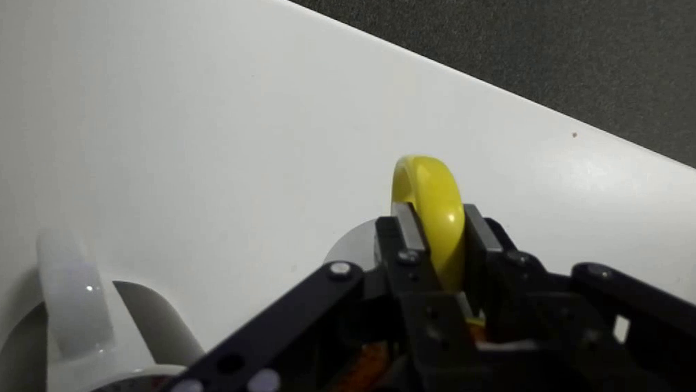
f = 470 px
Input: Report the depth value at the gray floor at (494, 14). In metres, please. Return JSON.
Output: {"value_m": 1.604}
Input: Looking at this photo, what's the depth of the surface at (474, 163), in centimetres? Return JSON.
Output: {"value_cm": 37.8}
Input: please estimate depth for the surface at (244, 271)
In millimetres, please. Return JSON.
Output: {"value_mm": 282}
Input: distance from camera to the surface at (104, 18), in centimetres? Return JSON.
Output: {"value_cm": 22.1}
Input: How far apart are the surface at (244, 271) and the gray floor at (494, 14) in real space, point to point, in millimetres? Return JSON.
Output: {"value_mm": 1586}
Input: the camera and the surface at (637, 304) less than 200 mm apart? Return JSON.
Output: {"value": true}
